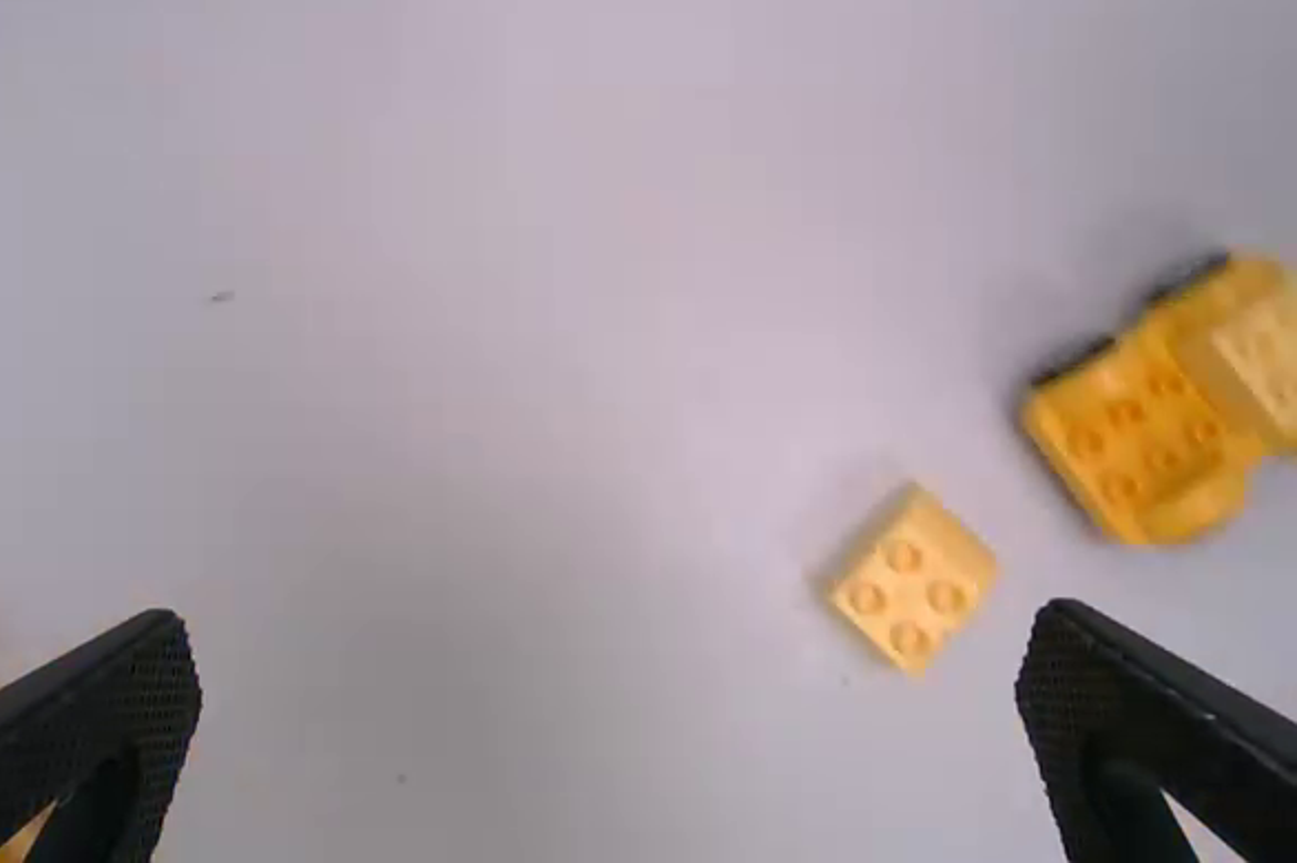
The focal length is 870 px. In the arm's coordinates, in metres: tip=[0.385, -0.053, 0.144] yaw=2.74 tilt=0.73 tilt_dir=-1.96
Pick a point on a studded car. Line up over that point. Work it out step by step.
Studded car: at (1145, 430)
Going straight down, the gripper lands at: (621, 607)
Offset right in the picture ≈ 0.157 m
Offset up in the picture ≈ 0.049 m
Picture right, in the arm's axes = (cos(yaw), sin(yaw)) = (cos(2.74), sin(2.74)) = (-0.920, 0.391)
Picture up, in the arm's axes = (-sin(yaw), cos(yaw)) = (-0.391, -0.920)
Move = offset right × picture right + offset up × picture up = 0.157 × (-0.920, 0.391) + 0.049 × (-0.391, -0.920) = (-0.164, 0.016) m
New position = tip + move = (0.385, -0.053) + (-0.164, 0.016) = (0.221, -0.037) m
Length of the move = √((-0.164)² + 0.016²) = 0.165 m
Lined up before moving (within 0.02 m)? 0.165 ≥ 0.02, so no
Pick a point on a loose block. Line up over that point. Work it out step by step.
Loose block: at (908, 583)
Going straight down, the gripper lands at: (621, 607)
Offset right in the picture ≈ 0.083 m
Offset up in the picture ≈ 0.006 m
Picture right, in the arm's axes = (cos(yaw), sin(yaw)) = (cos(2.74), sin(2.74)) = (-0.920, 0.391)
Picture up, in the arm's axes = (-sin(yaw), cos(yaw)) = (-0.391, -0.920)
Move = offset right × picture right + offset up × picture up = 0.083 × (-0.920, 0.391) + 0.006 × (-0.391, -0.920) = (-0.079, 0.027) m
New position = tip + move = (0.385, -0.053) + (-0.079, 0.027) = (0.306, -0.026) m
Length of the move = √((-0.079)² + 0.027²) = 0.083 m
Lined up before moving (within 0.02 m)? 0.083 ≥ 0.02, so no
